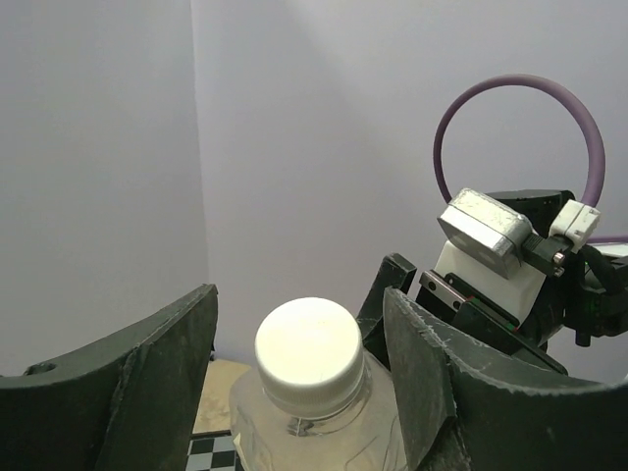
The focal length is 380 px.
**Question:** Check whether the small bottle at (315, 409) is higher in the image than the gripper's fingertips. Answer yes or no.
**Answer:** no

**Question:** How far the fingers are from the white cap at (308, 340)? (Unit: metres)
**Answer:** about 0.017 m

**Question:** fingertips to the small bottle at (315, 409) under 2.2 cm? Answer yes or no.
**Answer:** no

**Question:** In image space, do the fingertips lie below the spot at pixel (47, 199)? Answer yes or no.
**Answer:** yes

